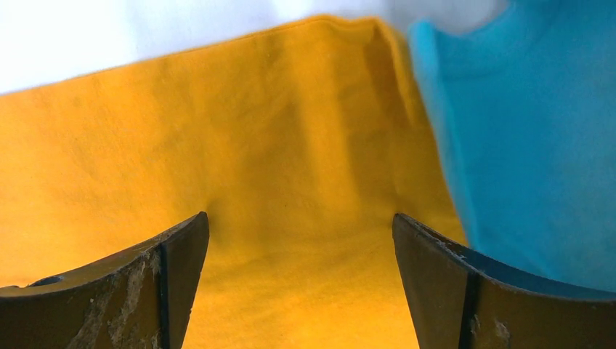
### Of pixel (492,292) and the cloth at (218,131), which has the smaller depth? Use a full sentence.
Comparing how far pixel (492,292) and the cloth at (218,131) are from the camera, the nearer is pixel (492,292).

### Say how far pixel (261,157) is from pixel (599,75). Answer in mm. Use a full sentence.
The straight-line distance between pixel (261,157) and pixel (599,75) is 152 mm.

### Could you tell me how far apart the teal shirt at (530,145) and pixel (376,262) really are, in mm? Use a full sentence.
Pixel (376,262) lies at a distance from the teal shirt at (530,145) of about 89 mm.

